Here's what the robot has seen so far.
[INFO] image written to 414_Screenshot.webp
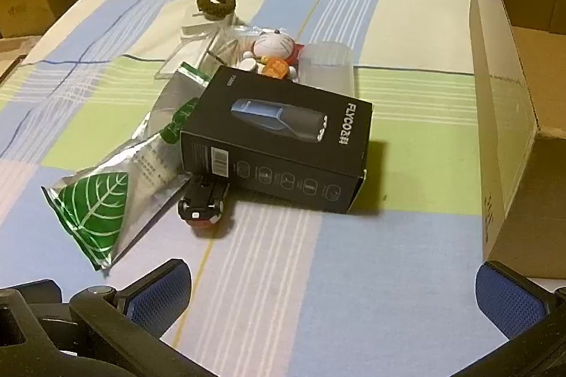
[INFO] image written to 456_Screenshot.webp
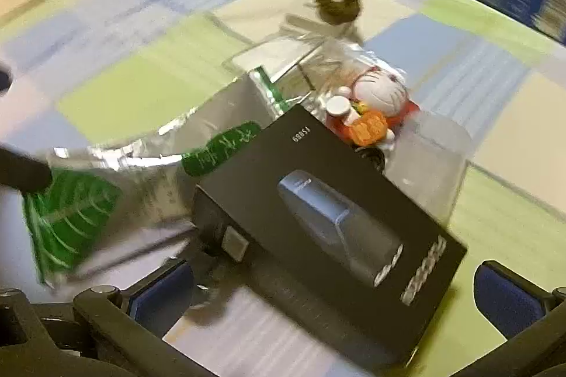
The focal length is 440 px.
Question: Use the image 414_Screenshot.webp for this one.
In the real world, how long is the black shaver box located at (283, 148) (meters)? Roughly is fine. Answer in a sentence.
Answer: Measured end to end, the black shaver box located at (283, 148) is approximately 0.13 m.

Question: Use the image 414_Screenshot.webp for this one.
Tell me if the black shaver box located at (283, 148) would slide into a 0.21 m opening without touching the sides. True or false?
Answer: True.

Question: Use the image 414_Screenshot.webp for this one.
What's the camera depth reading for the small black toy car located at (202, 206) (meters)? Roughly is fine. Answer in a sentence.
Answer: The camera depth at the small black toy car located at (202, 206) is 0.30 m.

